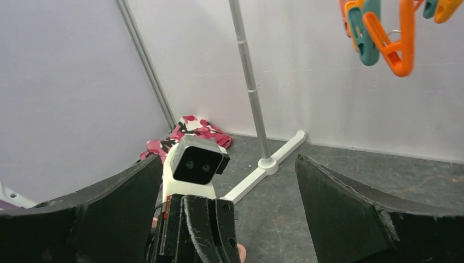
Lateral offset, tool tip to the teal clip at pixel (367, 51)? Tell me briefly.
Best guess: 5.0 inches to the right.
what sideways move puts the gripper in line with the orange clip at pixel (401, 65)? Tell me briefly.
Roughly 5.3 inches to the right for the orange clip at pixel (401, 65).
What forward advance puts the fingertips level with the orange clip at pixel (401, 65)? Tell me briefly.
Roughly 2.9 inches.
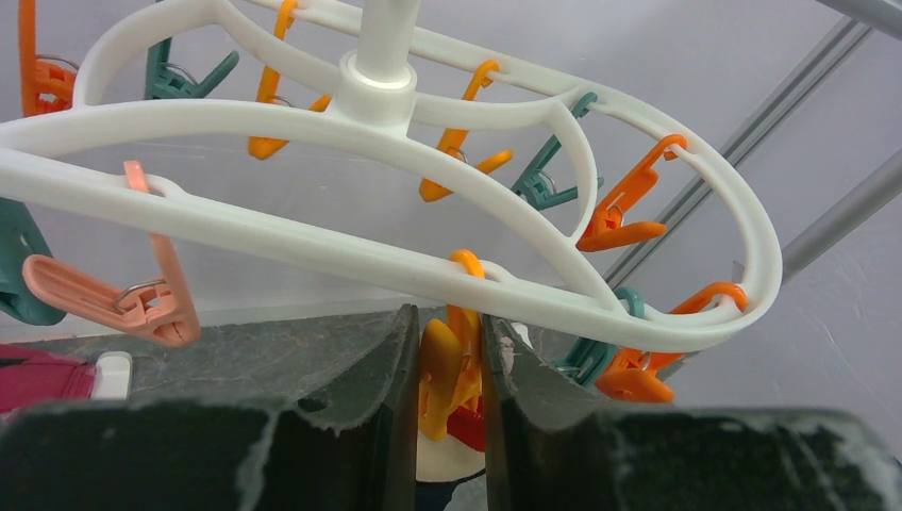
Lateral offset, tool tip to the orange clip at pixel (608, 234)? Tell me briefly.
Best guess: 2.9 inches to the right.
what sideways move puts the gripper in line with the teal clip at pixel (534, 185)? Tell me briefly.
Roughly 1.6 inches to the right for the teal clip at pixel (534, 185).
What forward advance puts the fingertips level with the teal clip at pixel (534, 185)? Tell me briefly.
Roughly 3.7 inches.
